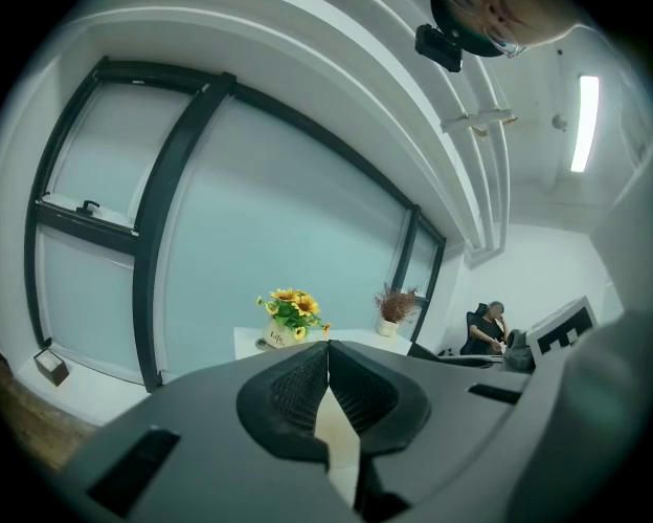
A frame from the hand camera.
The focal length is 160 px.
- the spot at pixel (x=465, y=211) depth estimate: 136.4 cm
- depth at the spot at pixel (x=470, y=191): 119.5 cm
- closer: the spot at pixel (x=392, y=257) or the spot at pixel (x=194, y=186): the spot at pixel (x=194, y=186)
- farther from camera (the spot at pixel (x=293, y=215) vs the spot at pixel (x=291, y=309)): the spot at pixel (x=293, y=215)
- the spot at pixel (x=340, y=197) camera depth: 97.8 cm
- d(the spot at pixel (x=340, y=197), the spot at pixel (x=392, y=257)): 74.3 cm
